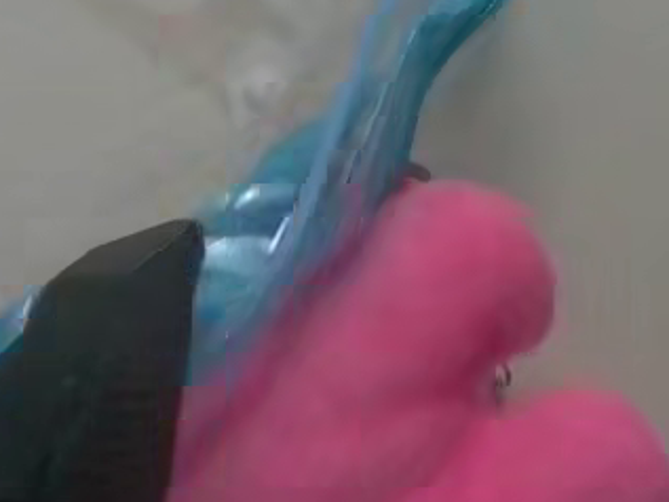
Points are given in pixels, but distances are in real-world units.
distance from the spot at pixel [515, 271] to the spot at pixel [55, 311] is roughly 3 inches
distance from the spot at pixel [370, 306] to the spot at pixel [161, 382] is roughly 2 inches
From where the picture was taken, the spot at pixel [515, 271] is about 5 inches away.
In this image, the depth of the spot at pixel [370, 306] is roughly 5 inches.
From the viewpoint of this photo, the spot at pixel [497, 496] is 5 inches away.
